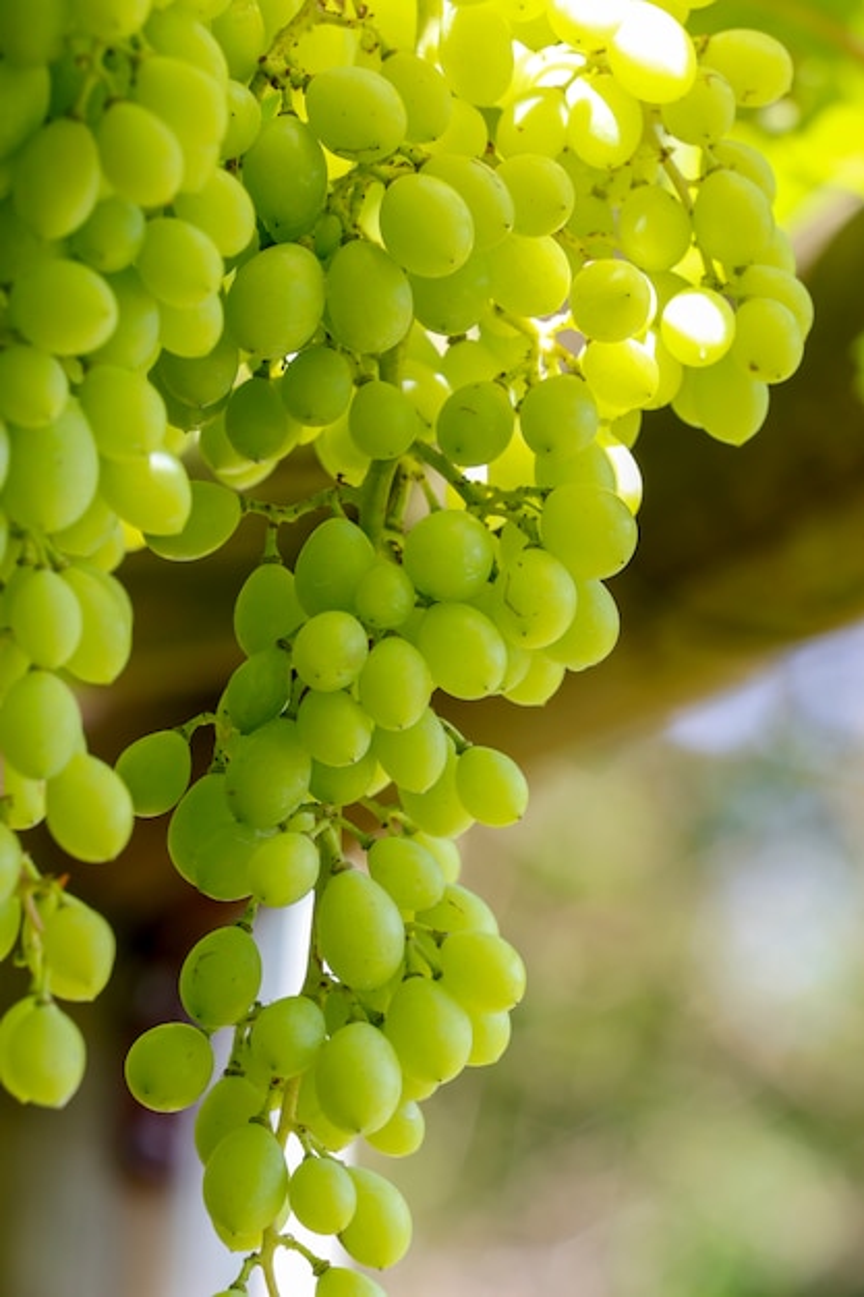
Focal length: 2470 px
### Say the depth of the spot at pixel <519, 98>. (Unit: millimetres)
around 467 mm

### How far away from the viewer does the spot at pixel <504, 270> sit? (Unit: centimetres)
around 45.1 cm

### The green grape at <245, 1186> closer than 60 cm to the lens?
yes

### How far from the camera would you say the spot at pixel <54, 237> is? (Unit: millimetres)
around 362 mm

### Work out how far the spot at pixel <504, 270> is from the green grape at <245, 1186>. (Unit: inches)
around 6.7 in

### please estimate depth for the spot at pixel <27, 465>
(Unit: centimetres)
around 36.3 cm

